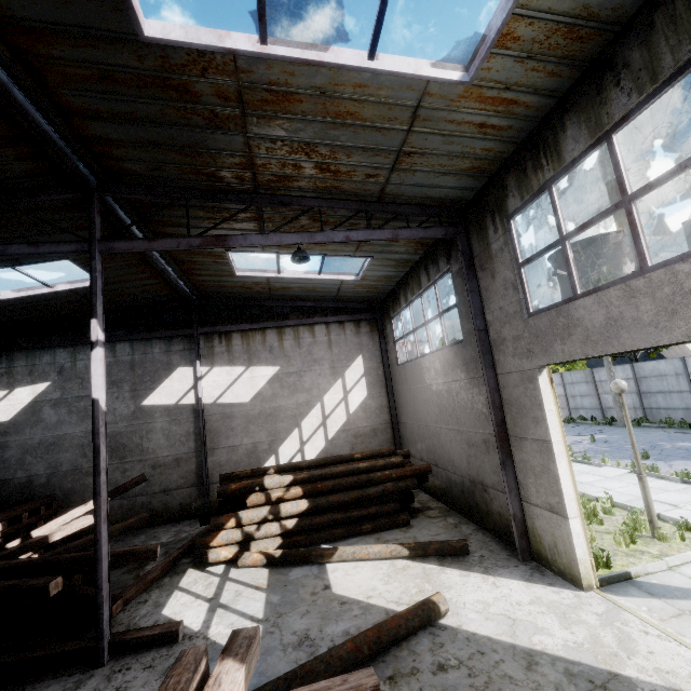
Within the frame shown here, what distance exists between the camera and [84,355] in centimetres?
1362

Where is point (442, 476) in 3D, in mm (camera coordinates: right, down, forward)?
(3101, 4209, 11086)

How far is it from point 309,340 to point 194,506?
7924mm

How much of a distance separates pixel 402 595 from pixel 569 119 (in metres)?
8.55

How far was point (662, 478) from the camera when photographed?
11.2 metres

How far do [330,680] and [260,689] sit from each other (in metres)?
2.49

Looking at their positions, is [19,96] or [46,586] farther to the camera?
[46,586]

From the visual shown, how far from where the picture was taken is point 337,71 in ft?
15.9

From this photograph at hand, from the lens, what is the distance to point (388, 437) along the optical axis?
49.2ft

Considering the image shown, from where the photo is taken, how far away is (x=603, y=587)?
20.0 feet

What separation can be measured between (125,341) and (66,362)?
2.22 meters

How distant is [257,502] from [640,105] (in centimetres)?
1088

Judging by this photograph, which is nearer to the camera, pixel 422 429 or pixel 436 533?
pixel 436 533

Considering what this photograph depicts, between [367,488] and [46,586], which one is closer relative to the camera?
[46,586]

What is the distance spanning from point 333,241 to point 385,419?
375 inches

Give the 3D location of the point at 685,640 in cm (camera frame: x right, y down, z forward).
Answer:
(451, 393, 459)

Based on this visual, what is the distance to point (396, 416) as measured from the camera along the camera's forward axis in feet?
49.4

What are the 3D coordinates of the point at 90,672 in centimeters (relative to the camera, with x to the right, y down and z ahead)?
(-409, 523, 553)

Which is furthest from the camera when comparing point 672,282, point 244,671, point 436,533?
point 436,533

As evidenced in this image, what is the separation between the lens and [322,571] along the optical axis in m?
7.82

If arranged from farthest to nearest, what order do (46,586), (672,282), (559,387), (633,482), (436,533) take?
1. (559,387)
2. (633,482)
3. (436,533)
4. (46,586)
5. (672,282)

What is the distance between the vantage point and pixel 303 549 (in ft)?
27.6

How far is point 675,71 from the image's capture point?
392 cm
